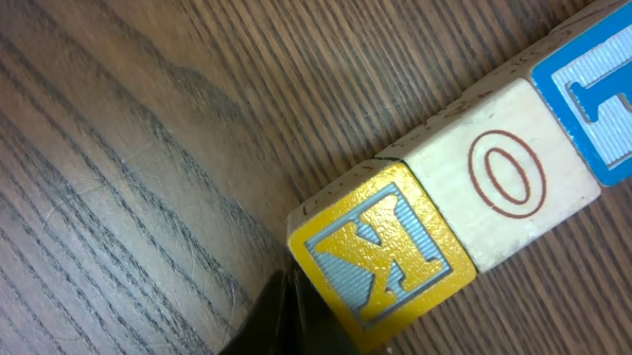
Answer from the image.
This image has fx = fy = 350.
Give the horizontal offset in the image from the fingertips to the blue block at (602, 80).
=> Close to 6.9 cm to the right.
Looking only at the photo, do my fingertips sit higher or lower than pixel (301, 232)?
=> In the photo, the fingertips appear lower than pixel (301, 232).
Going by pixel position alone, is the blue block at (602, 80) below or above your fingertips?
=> The blue block at (602, 80) appears above the fingertips in the image.
